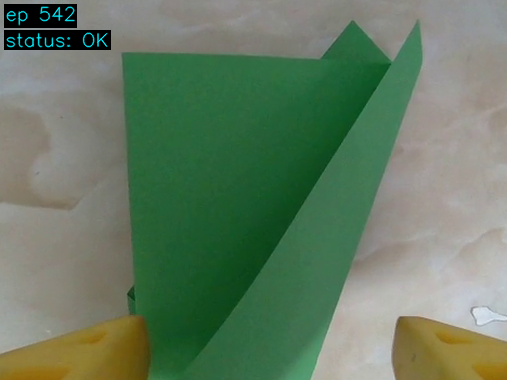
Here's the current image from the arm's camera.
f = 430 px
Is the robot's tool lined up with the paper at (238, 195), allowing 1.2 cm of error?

Nope.

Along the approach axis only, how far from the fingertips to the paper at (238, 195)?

About 2.7 cm.

